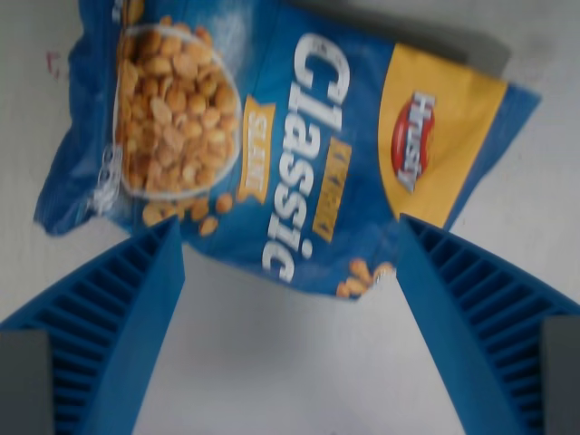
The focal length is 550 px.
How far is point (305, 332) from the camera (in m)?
0.344
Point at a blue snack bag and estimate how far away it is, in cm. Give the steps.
Position in the image: (270, 124)
Endpoints: (70, 95), (473, 187)
Span in pixels = sqrt((473 - 70)**2 + (187 - 95)**2) = 413 px
Physical span ~ 19.7 cm
Distance = focal length * physical span / span in pixels = 550 * 19.7 / 413 = 26.2 cm
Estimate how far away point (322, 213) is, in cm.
29.1
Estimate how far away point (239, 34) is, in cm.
26.6
